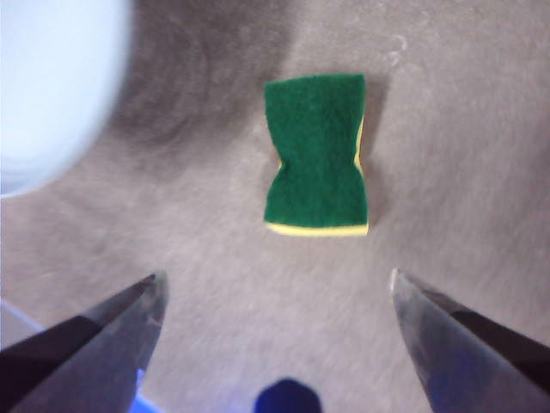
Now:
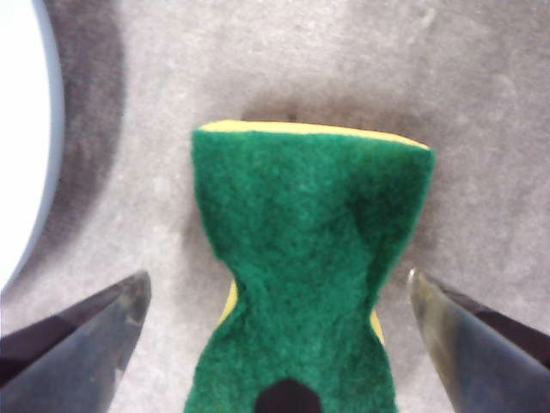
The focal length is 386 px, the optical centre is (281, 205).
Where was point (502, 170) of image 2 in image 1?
[425, 134]
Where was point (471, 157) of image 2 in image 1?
[410, 126]
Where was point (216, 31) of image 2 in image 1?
[298, 61]
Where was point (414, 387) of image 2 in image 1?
[370, 244]
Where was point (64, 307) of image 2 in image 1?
[195, 186]
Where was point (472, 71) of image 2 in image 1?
[414, 87]
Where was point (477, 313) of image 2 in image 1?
on the gripper
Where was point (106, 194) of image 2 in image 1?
[230, 131]
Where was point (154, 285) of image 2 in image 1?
[243, 178]
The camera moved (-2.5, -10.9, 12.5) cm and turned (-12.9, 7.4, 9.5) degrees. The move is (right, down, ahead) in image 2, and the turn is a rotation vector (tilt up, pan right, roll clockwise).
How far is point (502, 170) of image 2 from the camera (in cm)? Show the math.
Same point in image 1: (425, 134)
Lens distortion: small
Corrected for the turn = (425, 134) rotated by (12.9, -7.4, -9.5) degrees = (358, 23)
Shift in y = 23 - 170 = -147 px
Pixels from centre = 23 - 205 = -182 px
Depth = (focal length · move down - pixels from centre · move ahead) / shift = (386 · (-10.9) - (-182) · 12.5) / (-147) = (-4207.4 - (-2275)) / (-147) = -1932.4 / (-147) = 13.1 cm
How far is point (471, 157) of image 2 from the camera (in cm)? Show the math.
Same point in image 1: (410, 126)
Lens distortion: small
Corrected for the turn = (410, 126) rotated by (12.9, -7.4, -9.5) degrees = (342, 16)
Shift in y = 16 - 157 = -141 px
Pixels from centre = 16 - 205 = -189 px
Depth = (focal length · move down - pixels from centre · move ahead) / shift = (386 · (-10.9) - (-189) · 12.5) / (-141) = (-4207.4 - (-2362.5)) / (-141) = -1844.9 / (-141) = 13.1 cm
